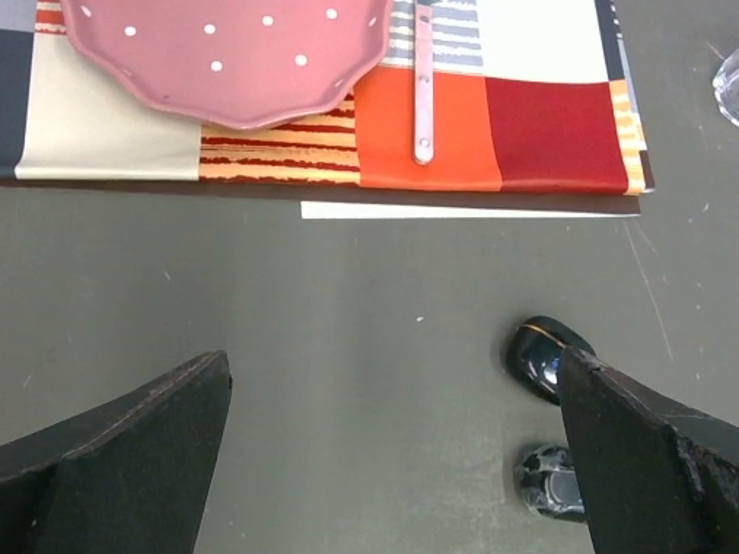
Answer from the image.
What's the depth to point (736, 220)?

0.41 m

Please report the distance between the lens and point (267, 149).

0.34 m

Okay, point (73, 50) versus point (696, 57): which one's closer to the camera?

point (73, 50)

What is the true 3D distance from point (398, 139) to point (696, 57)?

0.27 m

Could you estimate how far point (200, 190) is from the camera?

0.33 m

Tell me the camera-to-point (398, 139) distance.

0.36 m

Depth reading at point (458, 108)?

0.38 m

